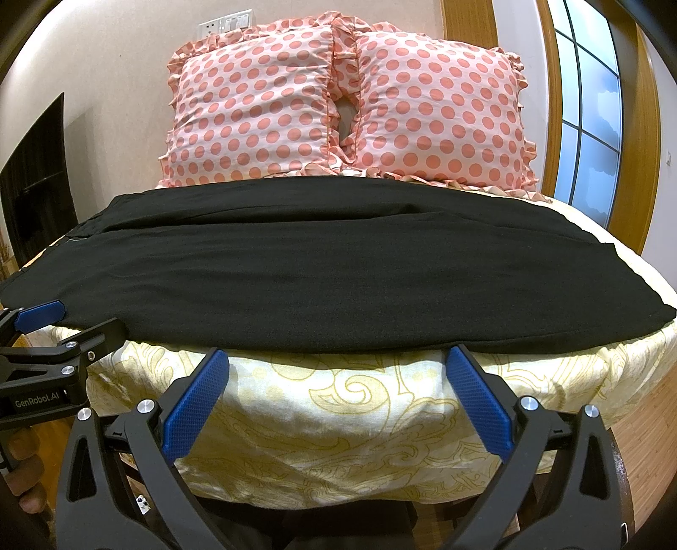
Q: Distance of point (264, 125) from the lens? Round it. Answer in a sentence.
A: The distance from the camera to point (264, 125) is 48 centimeters.
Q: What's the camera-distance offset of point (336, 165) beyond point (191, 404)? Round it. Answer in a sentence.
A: Subtracting the depth of point (191, 404) from that of point (336, 165) gives 42 centimeters.
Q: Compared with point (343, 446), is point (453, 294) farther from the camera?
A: Yes.
